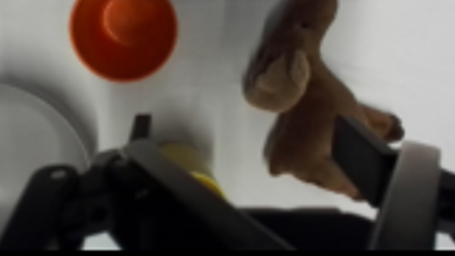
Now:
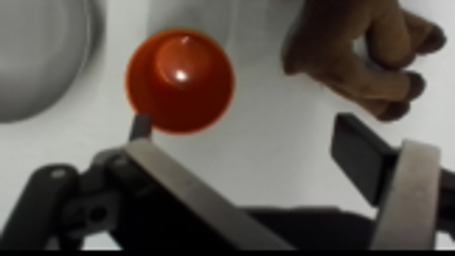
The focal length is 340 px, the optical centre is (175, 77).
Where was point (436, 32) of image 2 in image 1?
[396, 126]
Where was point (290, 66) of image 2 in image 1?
[275, 169]
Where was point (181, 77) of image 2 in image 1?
hidden
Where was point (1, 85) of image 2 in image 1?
out of view
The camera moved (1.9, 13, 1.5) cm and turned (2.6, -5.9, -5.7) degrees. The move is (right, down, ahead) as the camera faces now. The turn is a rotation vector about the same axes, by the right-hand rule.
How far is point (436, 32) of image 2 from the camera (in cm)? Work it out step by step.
Same point in image 1: (396, 126)
Lens distortion: small
With the camera's turn undone = (396, 126) rotated by (-2.6, 5.9, 5.7) degrees = (445, 172)
Parallax in y = 172 - 32 = 140 px
Pixels from centre = 172 - 77 = 95 px
Depth = (focal length * move down - pixels from centre * move ahead) / parallax = (340 * 13 - 95 * 1.5) / 140 = (4420 - 142.5) / 140 = 4277.5 / 140 = 30.6 cm
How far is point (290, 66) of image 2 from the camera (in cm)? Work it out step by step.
Same point in image 1: (275, 169)
Lens distortion: small
With the camera's turn undone = (275, 169) rotated by (-2.6, 5.9, 5.7) degrees = (305, 201)
Parallax in y = 201 - 66 = 135 px
Pixels from centre = 201 - 77 = 124 px
Depth = (focal length * move down - pixels from centre * move ahead) / parallax = (340 * 13 - 124 * 1.5) / 135 = (4420 - 186) / 135 = 4234 / 135 = 31.4 cm
